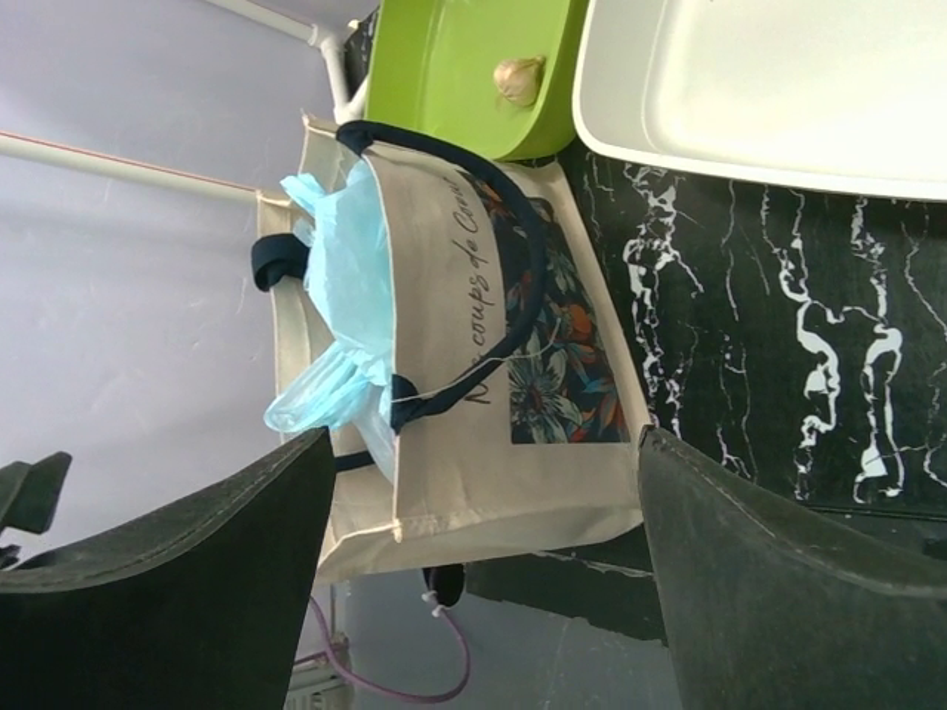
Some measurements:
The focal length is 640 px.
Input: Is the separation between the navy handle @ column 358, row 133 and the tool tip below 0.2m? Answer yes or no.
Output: no
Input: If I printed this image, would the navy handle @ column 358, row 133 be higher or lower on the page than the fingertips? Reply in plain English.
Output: The navy handle @ column 358, row 133 is higher in the image.
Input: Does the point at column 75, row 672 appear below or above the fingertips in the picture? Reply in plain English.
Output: In the picture, the point at column 75, row 672 is below the fingertips.
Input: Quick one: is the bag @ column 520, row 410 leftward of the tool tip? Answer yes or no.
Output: no
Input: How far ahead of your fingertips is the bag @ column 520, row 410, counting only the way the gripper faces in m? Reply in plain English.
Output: Around 0.176m forward.
